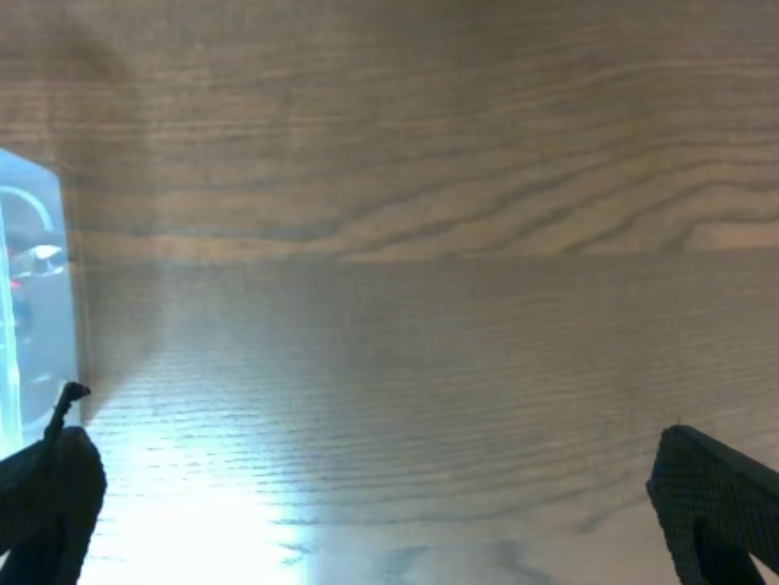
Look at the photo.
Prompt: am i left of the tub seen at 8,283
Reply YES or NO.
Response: NO

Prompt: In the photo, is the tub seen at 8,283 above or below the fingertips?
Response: above

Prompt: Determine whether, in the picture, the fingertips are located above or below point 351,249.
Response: below

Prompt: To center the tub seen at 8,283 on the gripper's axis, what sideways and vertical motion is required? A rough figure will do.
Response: left by 16 cm; down by 4 cm

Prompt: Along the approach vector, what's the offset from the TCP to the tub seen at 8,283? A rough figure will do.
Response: 15 cm

